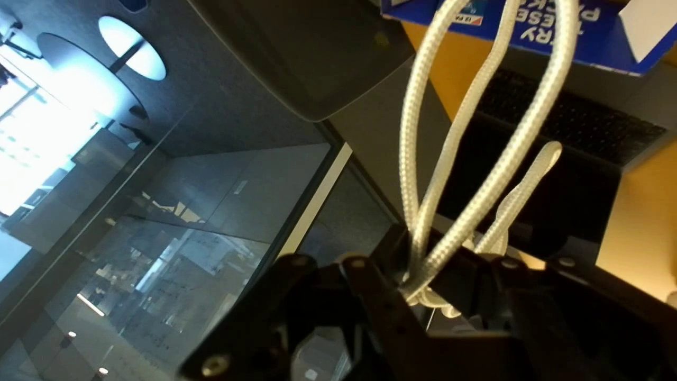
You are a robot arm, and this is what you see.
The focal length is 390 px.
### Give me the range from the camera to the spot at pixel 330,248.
3.21 m

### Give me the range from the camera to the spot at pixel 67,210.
4.19 m

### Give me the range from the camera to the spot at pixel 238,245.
2.88 m

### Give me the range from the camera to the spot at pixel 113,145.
4.60 m

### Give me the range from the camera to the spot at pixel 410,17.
0.39 m

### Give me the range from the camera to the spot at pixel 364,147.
2.84 m

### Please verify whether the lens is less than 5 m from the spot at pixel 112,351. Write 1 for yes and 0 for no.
1

